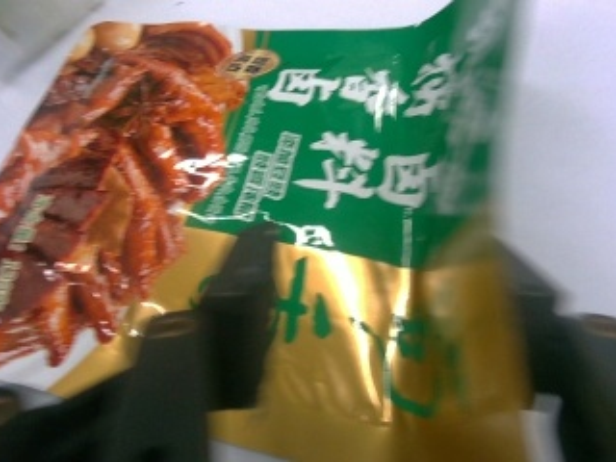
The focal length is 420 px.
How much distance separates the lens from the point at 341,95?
0.515ft

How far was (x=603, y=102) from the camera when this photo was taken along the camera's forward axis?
14.8 centimetres

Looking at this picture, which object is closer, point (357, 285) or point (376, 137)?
point (357, 285)

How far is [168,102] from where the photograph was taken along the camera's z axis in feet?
0.56

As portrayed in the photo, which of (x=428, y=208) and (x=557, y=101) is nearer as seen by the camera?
(x=428, y=208)

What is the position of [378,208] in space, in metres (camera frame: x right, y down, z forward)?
(0.023, -0.007, 0.133)

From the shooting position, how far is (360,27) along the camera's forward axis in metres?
0.19

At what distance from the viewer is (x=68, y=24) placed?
0.722 ft

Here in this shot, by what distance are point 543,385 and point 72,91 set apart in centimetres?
21.0

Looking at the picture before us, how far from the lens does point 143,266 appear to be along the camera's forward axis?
0.14 meters

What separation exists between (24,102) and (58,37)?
0.145 feet

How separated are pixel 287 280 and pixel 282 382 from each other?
30mm

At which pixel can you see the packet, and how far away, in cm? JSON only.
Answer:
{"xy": [341, 145], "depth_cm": 14.6}

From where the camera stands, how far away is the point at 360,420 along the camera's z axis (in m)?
0.11

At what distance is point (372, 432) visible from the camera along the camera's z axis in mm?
108

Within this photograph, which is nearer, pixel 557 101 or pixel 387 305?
pixel 387 305

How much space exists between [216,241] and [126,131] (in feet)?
0.21

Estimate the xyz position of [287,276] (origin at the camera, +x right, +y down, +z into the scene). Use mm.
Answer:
(-6, 14, 129)
